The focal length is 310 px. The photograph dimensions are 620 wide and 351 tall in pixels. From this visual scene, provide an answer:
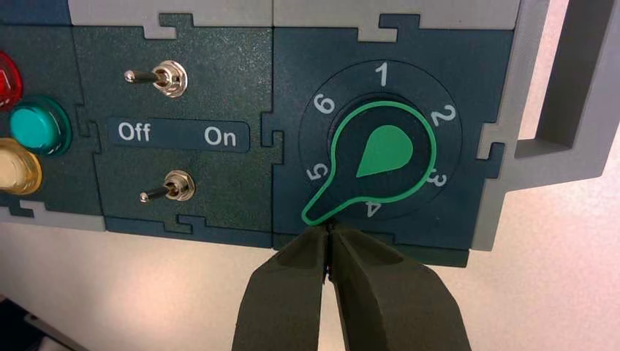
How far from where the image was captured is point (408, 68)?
0.13m

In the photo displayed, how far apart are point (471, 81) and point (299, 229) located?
10.4 centimetres

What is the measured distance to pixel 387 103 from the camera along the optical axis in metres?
0.12

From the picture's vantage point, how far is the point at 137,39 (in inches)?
5.69

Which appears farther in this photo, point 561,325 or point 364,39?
point 561,325

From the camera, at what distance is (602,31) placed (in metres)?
0.12

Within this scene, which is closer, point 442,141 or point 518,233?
point 442,141

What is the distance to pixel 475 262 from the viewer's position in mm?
244

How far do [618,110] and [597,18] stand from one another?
3.8 cm

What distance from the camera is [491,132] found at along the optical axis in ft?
0.44

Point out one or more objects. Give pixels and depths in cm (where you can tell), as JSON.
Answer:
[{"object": "yellow button", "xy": [14, 166]}, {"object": "teal button", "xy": [36, 126], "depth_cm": 15.5}]

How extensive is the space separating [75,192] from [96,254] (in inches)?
6.10

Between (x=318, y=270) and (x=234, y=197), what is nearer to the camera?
(x=318, y=270)

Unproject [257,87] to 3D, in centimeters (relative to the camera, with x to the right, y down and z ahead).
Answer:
(-2.3, -4.0, 14.3)

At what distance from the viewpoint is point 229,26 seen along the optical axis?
0.452 feet

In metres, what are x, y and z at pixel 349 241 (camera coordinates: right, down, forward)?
(0.014, 0.023, 0.107)

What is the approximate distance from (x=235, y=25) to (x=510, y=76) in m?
0.12

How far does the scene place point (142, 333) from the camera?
0.31 m
